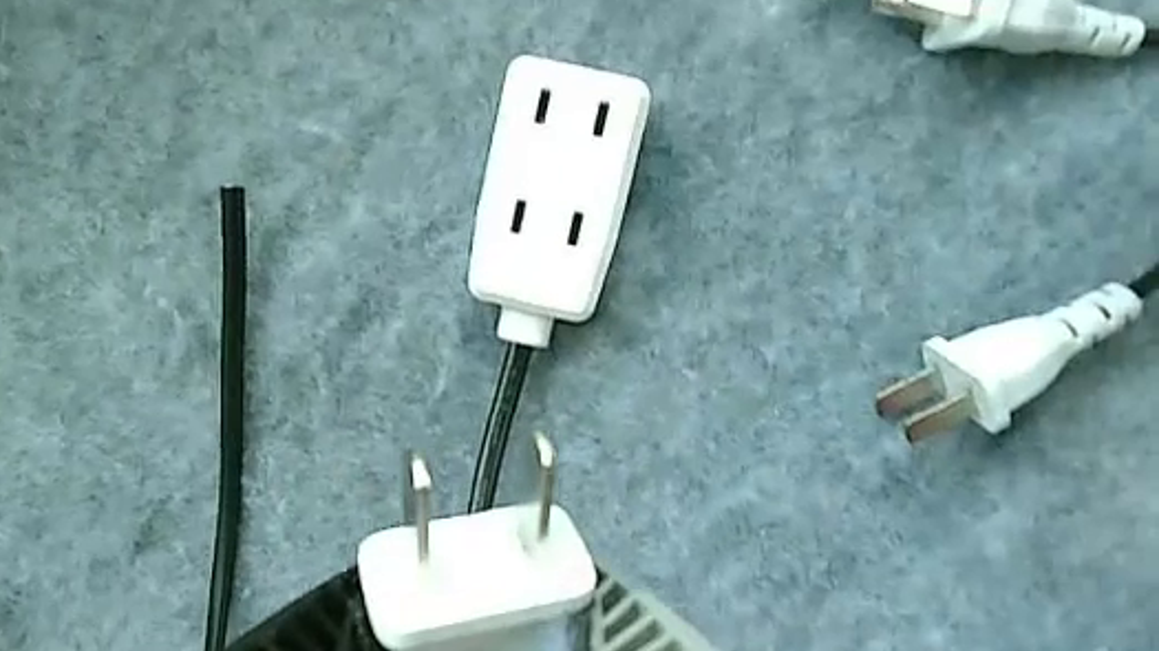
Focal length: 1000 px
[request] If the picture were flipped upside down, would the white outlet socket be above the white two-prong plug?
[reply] no
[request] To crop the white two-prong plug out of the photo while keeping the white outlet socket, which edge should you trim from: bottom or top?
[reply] bottom
